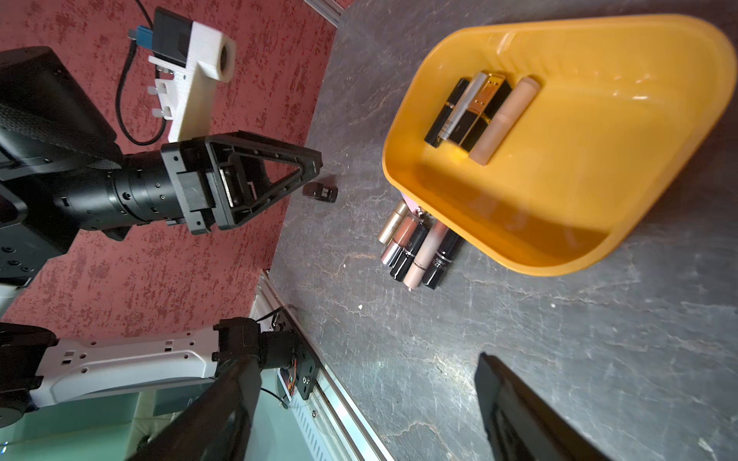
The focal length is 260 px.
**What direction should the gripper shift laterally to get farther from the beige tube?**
Left.

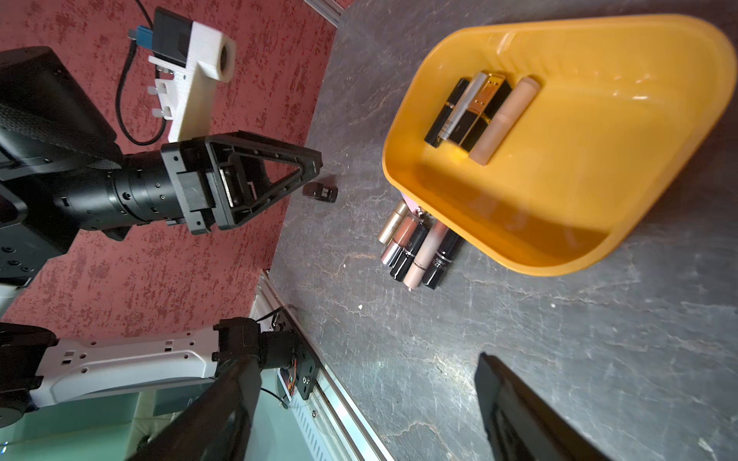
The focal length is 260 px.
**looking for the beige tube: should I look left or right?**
Right.

